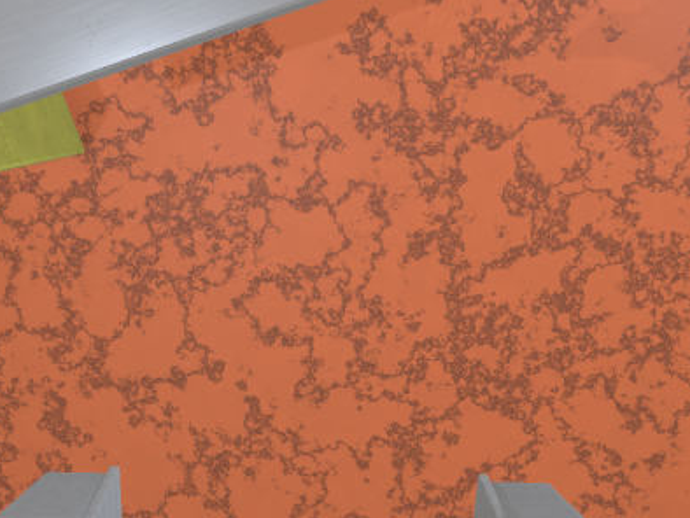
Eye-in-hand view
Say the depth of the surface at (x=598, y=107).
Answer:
110.6 cm
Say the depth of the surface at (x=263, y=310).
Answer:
117.9 cm
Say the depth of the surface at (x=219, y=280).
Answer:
116.6 cm
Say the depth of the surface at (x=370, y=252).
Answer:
115.7 cm
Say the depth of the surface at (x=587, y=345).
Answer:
119.7 cm
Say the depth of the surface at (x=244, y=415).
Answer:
122.4 cm
